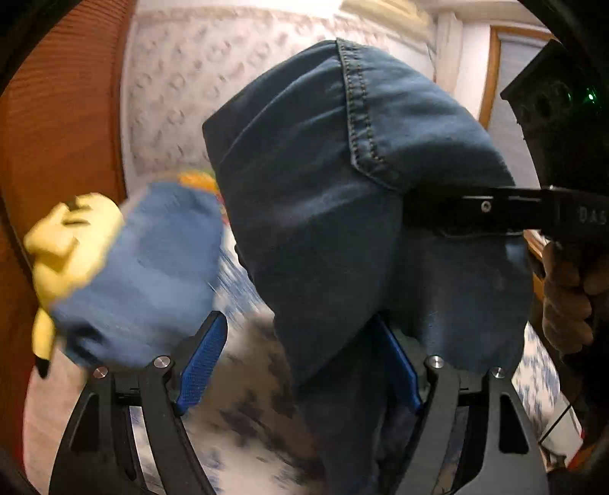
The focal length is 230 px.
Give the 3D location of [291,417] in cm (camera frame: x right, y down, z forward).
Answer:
(-0.6, 12.6, 15.2)

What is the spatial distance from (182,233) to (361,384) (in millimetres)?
237

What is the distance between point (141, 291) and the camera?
0.538 feet

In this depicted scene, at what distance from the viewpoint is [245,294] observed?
25.4cm

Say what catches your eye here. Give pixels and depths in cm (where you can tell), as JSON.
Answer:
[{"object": "pants", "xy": [324, 229]}, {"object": "blurred blue-and-yellow soft toy", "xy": [114, 274], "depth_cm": 16.5}]

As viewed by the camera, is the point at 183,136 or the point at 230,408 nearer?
the point at 230,408

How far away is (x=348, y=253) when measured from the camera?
8.8 cm

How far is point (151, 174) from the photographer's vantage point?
163.0 centimetres

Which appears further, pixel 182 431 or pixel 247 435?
pixel 247 435

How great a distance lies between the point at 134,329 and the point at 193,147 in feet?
6.194

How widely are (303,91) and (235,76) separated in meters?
1.881

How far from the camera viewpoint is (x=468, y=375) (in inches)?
2.37

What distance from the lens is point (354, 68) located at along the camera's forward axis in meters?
0.076

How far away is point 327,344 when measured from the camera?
0.319 feet

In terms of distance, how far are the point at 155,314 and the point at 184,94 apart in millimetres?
1899

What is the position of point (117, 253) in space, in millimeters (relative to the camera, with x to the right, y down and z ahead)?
(-187, -2, 190)

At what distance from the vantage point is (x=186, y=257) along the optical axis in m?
0.223

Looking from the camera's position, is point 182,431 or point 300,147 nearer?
point 182,431
